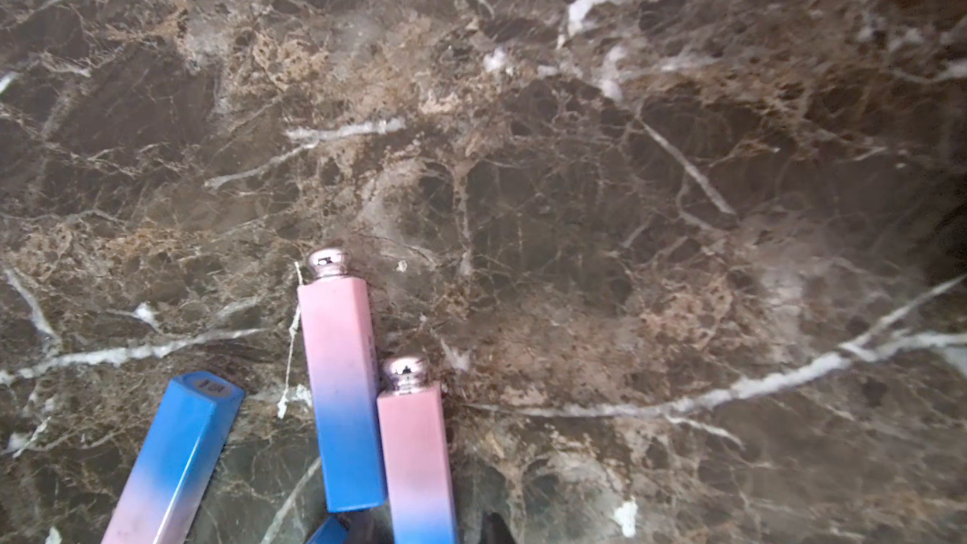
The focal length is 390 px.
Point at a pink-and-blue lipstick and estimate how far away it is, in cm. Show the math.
Position in the image: (158, 503)
Opposite edges: (126, 483), (195, 512)
Size in pixels = sqrt((195 - 126)^2 + (512 - 483)^2) = 75 px
Actual size ≈ 2.5 cm
Depth = focal length * actual size / size in pixels = 390 * 2.5 / 75 = 13.0 cm
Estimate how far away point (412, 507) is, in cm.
12.5
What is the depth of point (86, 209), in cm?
16.2
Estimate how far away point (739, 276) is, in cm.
13.9
